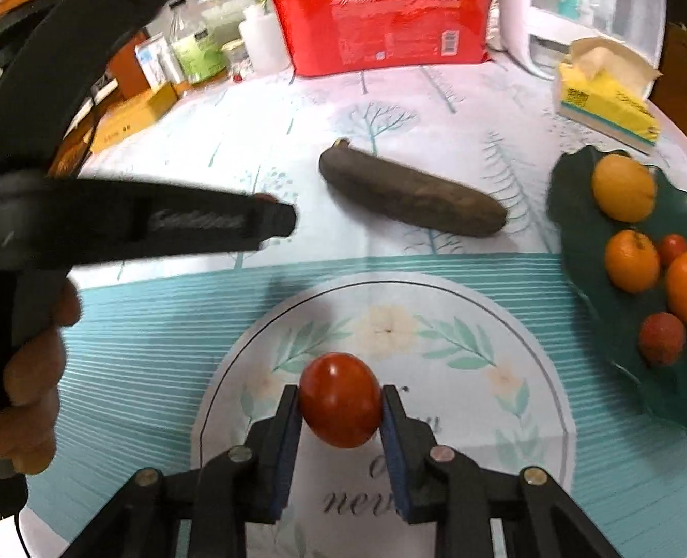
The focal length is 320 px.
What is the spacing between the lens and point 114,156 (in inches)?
15.36

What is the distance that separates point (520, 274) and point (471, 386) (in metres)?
0.075

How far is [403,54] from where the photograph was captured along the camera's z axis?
0.340 meters

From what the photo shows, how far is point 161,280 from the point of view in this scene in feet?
0.684

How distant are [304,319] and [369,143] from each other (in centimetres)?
16.8

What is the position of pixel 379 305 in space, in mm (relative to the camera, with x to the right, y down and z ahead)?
(20, 14, 169)

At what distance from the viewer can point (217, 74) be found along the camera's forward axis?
0.437 m

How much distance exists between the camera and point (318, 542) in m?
0.106

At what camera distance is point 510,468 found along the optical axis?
0.366ft

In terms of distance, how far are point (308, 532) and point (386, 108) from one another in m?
0.347

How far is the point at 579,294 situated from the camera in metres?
0.125

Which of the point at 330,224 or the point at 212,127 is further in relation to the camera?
the point at 212,127

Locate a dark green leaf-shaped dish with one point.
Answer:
(659,396)

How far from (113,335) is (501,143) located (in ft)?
1.158

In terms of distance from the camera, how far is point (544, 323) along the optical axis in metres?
0.148

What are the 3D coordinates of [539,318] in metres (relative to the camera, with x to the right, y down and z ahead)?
(0.108, 0.019, 0.149)

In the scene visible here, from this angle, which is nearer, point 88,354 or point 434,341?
point 434,341

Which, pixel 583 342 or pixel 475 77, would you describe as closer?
pixel 583 342
